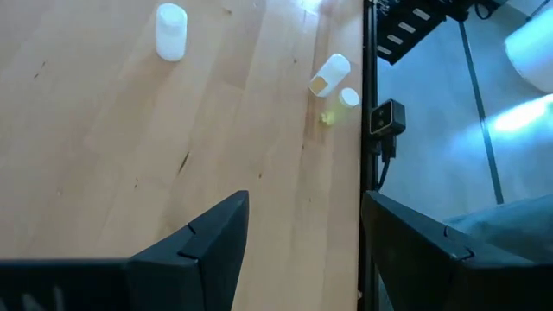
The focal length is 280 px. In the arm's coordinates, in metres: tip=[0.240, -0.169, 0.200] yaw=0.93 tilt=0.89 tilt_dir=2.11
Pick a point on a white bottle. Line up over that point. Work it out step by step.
White bottle: pixel (171, 17)
Going straight down, the gripper lands at: (202, 259)
Gap right in the picture ≈ -0.075 m
Gap up in the picture ≈ 0.235 m
Picture right, in the arm's axes = (cos(yaw), sin(yaw)) = (cos(0.93), sin(0.93)) = (0.598, 0.802)
Picture up, in the arm's axes = (-sin(yaw), cos(yaw)) = (-0.802, 0.598)
Move = gap right × picture right + gap up × picture up = -0.075 × (0.598, 0.802) + 0.235 × (-0.802, 0.598) = (-0.233, 0.080) m
New position = tip + move = (0.240, -0.169) + (-0.233, 0.080) = (0.007, -0.089) m
Distance to move = √((-0.233)² + 0.080²) = 0.246 m
Lined up already (within 0.02 m)? 0.246 ≥ 0.02, so no
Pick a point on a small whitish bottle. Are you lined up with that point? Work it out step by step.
Small whitish bottle: pixel (342, 106)
Going straight down, the gripper lands at: (202, 259)
Gap right in the picture ≈ 0.144 m
Gap up in the picture ≈ 0.187 m
Picture right, in the arm's axes = (cos(yaw), sin(yaw)) = (cos(0.93), sin(0.93)) = (0.598, 0.802)
Picture up, in the arm's axes = (-sin(yaw), cos(yaw)) = (-0.802, 0.598)
Move = gap right × picture right + gap up × picture up = 0.144 × (0.598, 0.802) + 0.187 × (-0.802, 0.598) = (-0.064, 0.227) m
New position = tip + move = (0.240, -0.169) + (-0.064, 0.227) = (0.176, 0.058) m
Distance to move = √((-0.064)² + 0.227²) = 0.236 m
Lined up (within 0.02 m)? 0.236 ≥ 0.02, so no
